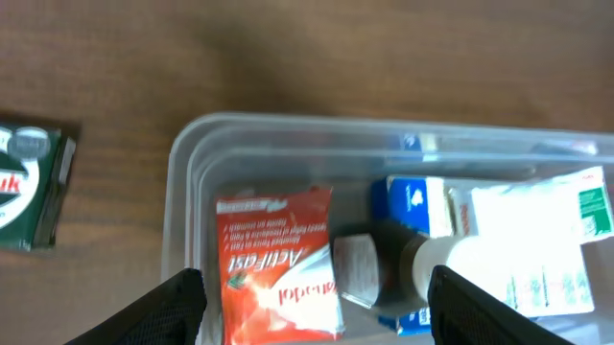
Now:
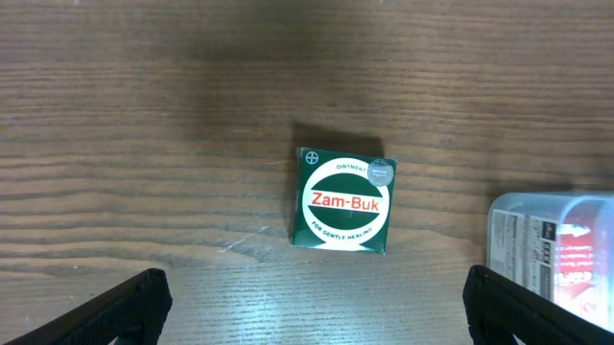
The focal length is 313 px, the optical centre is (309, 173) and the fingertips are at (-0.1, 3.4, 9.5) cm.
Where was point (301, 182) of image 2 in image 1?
out of view
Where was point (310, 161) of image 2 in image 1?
out of view
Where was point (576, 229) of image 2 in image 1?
[272, 204]
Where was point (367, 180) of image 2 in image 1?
[7, 154]
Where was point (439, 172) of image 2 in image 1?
[151, 159]
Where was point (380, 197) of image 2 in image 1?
[24, 175]
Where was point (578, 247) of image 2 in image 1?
[271, 225]
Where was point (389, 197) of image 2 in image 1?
[38, 175]
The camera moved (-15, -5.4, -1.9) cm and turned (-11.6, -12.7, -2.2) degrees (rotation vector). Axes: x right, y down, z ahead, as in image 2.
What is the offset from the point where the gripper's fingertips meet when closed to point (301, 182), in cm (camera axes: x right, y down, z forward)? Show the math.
In image 1: out of view, so can't triangulate
Estimated depth ≈ 19.4 cm
Right of the camera = (x − centre x) × depth / focal length = (301 − 309) × 19.4 / 313 = -0.5 cm
Down from the camera = (y − centre y) × depth / focal length = (182 − 173) × 19.4 / 313 = 0.6 cm
Offset = (right, down, depth) − fingertips = (-0.5, 0.6, 19.4) − (-0.1, 3.4, 9.5) = (-0.4, -2.8, 9.9) cm
Would closing now pinch that exact spot? no
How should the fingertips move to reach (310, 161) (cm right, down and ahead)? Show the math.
In image 1: out of view, so can't triangulate
Estimated depth ≈ 19.5 cm
Right of the camera = (x − centre x) × depth / focal length = (310 − 309) × 19.5 / 313 = 0.1 cm
Down from the camera = (y − centre y) × depth / focal length = (161 − 173) × 19.5 / 313 = -0.7 cm
Offset = (right, down, depth) − fingertips = (0.1, -0.7, 19.5) − (-0.1, 3.4, 9.5) = (0.2, -4.1, 10.0) cm
Would closing now pinch that exact spot? no
